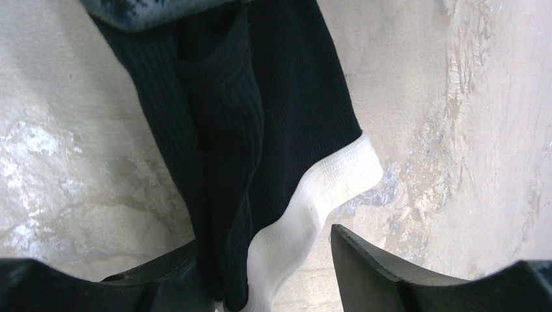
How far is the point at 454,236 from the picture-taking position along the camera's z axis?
0.894ft

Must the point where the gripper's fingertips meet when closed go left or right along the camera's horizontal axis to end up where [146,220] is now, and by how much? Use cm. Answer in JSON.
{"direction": "left", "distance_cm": 6.2}

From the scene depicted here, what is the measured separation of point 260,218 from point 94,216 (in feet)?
0.254

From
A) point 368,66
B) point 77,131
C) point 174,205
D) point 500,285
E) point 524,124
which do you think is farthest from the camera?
point 524,124

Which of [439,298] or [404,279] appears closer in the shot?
[439,298]

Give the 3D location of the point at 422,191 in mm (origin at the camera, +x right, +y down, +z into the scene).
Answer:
(117, 26, 233)

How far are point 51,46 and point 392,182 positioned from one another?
211mm

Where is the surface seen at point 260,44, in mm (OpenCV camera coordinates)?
(-10, -55, 135)

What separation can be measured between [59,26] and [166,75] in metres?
0.074

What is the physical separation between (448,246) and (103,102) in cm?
30.3

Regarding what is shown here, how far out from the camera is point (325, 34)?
15.3cm

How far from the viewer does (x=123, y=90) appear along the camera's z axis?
0.390 ft

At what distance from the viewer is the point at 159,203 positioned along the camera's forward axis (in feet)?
0.443

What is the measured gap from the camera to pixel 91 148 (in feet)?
0.385

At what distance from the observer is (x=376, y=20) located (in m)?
0.175

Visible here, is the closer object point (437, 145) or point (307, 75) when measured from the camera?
point (307, 75)

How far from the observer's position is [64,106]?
0.362 feet

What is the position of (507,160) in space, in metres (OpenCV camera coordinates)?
(0.238, 0.001, 0.294)

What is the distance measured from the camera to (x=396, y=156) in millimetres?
209

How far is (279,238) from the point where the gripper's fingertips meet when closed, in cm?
1.9

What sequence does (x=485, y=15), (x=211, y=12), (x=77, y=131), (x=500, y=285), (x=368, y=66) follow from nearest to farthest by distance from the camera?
(x=500, y=285)
(x=211, y=12)
(x=77, y=131)
(x=368, y=66)
(x=485, y=15)

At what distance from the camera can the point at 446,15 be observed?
0.673ft

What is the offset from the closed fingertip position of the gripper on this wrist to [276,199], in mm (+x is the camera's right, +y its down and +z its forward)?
(0, -14, 8)

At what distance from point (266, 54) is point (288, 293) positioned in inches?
5.83

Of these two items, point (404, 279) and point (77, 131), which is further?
point (77, 131)

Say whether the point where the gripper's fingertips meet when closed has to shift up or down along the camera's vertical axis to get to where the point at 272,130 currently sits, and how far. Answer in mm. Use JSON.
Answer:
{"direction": "up", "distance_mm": 51}

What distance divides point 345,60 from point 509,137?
0.230 m
